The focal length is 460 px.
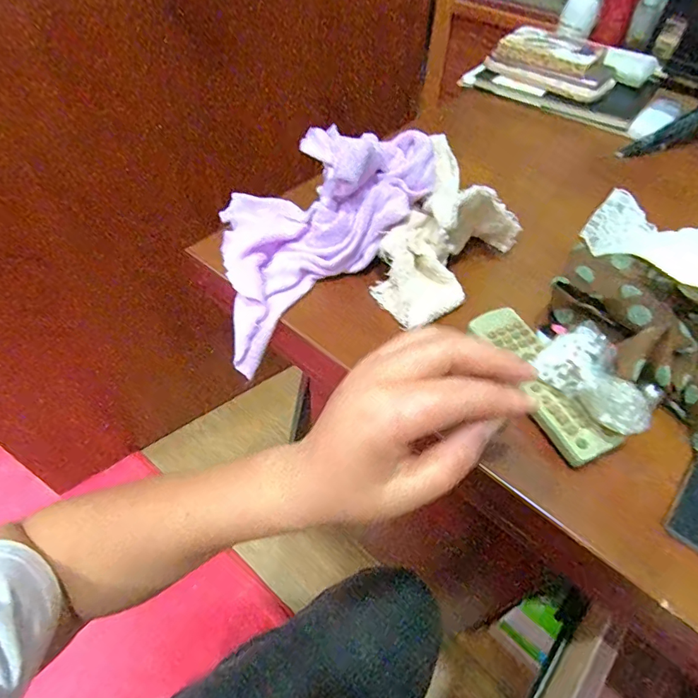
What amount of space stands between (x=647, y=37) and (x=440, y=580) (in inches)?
36.35

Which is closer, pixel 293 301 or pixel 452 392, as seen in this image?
pixel 452 392

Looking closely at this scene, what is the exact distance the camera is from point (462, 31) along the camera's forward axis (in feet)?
2.786

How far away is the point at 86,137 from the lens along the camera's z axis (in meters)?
0.605

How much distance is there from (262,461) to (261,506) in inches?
1.07

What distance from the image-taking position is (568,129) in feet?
1.935

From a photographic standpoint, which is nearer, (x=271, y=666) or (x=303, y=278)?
(x=303, y=278)

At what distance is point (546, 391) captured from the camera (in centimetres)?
30.6

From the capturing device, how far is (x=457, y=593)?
84.5 centimetres

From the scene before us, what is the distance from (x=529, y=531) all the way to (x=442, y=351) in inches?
28.46

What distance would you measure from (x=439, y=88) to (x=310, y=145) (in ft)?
2.283

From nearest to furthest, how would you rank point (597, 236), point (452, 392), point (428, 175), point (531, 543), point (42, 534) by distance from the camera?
point (452, 392), point (42, 534), point (428, 175), point (597, 236), point (531, 543)

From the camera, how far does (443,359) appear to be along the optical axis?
0.236 meters

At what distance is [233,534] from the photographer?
0.279 metres

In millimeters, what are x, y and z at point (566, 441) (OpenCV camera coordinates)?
(135, 57, 288)

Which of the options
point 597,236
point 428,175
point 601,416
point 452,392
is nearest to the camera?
point 452,392

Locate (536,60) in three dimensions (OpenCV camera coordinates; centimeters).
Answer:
(24.1, -37.1, 59.5)

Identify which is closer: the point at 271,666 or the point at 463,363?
the point at 463,363

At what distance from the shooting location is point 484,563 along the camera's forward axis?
844 mm

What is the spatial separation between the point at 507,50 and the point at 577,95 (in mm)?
111

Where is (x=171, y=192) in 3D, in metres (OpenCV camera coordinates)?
(-0.305, -0.270, 0.798)

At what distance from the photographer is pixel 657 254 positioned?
0.397 m

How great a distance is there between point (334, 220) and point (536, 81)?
422mm
